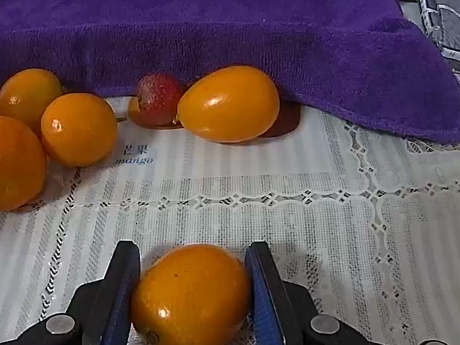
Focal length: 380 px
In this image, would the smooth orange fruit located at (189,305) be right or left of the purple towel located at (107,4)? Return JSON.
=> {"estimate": "right"}
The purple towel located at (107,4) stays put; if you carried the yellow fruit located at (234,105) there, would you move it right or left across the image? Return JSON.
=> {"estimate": "left"}
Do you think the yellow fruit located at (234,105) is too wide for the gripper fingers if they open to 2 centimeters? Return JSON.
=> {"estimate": true}
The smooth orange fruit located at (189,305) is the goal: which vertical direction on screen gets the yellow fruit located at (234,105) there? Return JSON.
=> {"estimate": "down"}
